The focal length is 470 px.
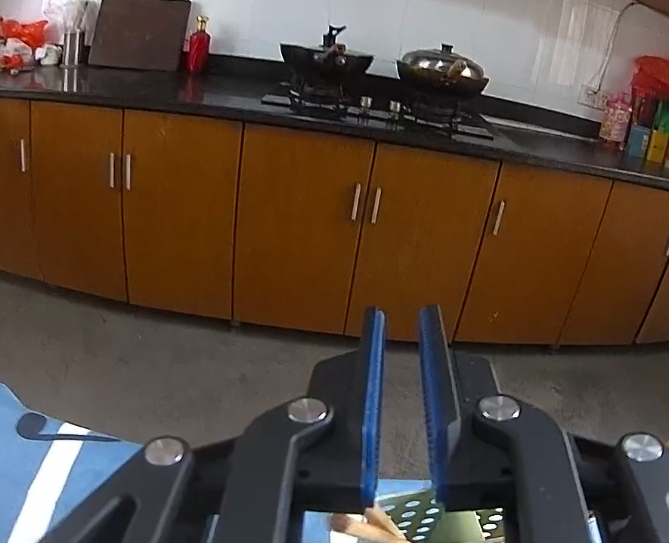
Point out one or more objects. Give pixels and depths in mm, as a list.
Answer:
- spoon-like dark utensil (29,426): 367 mm

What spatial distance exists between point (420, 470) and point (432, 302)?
0.564 metres

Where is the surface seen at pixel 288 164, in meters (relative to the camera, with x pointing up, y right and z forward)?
(0.296, -0.132, 1.273)

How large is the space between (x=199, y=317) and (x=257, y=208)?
20.15 inches

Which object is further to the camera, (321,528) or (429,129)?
(429,129)

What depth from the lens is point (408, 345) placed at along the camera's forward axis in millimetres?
1596

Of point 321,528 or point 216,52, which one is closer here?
point 321,528

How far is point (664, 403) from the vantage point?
4.495 ft

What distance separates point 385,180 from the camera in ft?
4.241

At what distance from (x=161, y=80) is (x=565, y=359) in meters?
1.816

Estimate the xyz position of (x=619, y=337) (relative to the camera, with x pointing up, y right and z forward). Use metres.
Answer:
(-0.296, 1.107, 1.580)

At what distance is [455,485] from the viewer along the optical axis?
6.5 centimetres

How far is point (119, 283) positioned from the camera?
1.475m

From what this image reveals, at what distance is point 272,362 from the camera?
1.463 m

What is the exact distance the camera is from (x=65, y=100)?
118.3 cm

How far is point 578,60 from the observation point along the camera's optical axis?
1597 mm

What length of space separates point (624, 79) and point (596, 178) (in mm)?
782

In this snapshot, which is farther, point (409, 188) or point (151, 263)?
point (151, 263)
